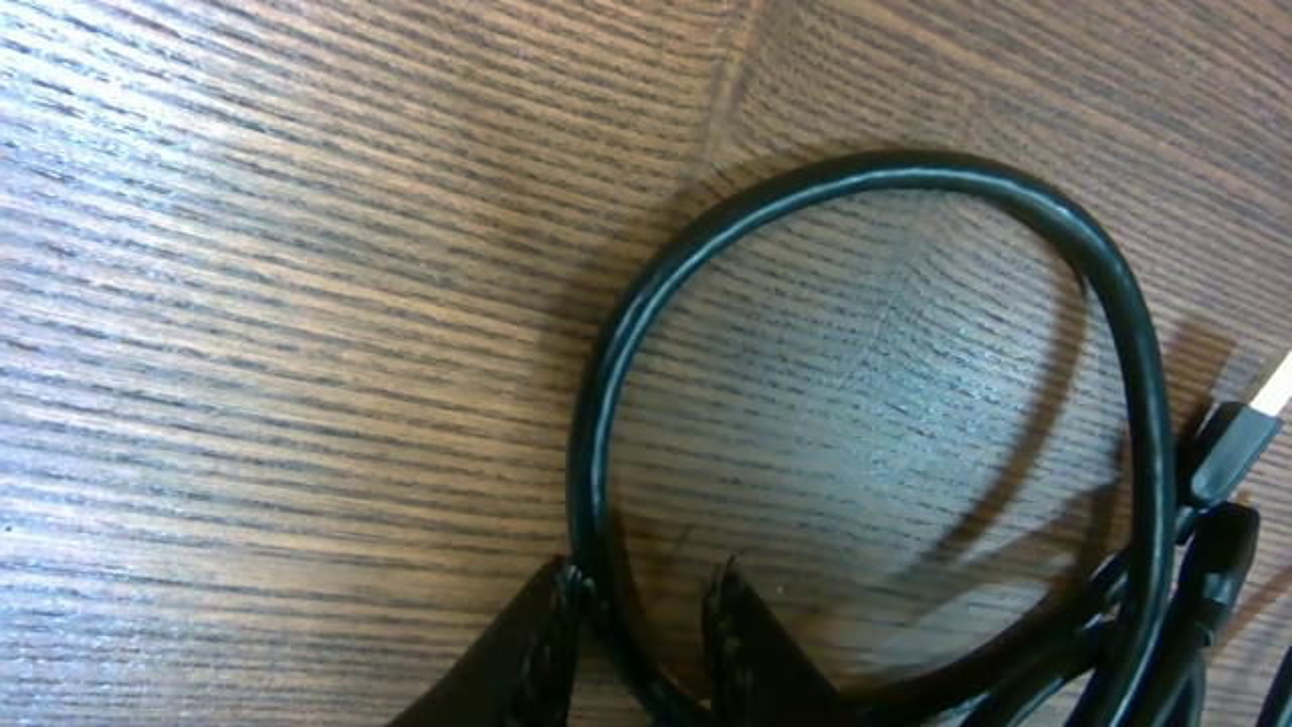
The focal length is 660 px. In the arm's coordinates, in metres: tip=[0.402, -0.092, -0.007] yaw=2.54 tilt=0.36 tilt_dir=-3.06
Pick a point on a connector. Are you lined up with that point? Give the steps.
Connector: pixel (1236, 435)
Going straight down, the gripper lands at: (631, 578)
Error right in the picture ≈ 0.114 m
Error up in the picture ≈ 0.015 m
Picture right, in the arm's axes = (cos(yaw), sin(yaw)) = (cos(2.54), sin(2.54)) = (-0.824, 0.566)
Picture up, in the arm's axes = (-sin(yaw), cos(yaw)) = (-0.566, -0.824)
Move = error right × picture right + error up × picture up = 0.114 × (-0.824, 0.566) + 0.015 × (-0.566, -0.824) = (-0.102, 0.052) m
New position = tip + move = (0.402, -0.092) + (-0.102, 0.052) = (0.300, -0.040) m
Distance to move = √((-0.102)² + 0.052²) = 0.114 m
Lined up (within 0.02 m)? 0.114 ≥ 0.02, so no
